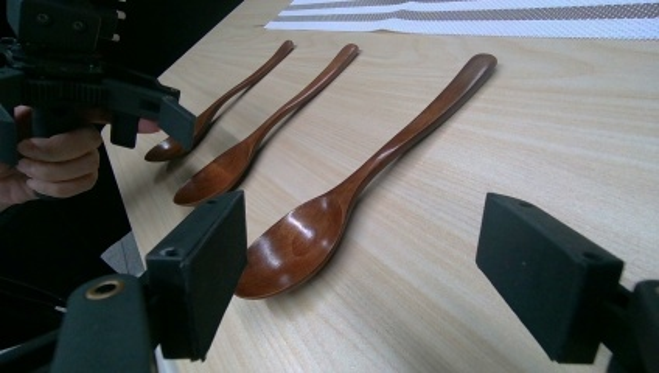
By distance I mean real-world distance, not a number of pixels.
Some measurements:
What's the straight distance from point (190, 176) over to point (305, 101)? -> About 11.7cm
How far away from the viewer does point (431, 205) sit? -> About 15.4cm
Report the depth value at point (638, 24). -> About 15.8cm
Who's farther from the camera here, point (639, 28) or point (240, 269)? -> Point (639, 28)
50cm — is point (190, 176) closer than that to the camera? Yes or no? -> Yes
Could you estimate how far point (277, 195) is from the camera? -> About 21.5cm
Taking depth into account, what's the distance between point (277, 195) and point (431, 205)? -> About 10.0cm
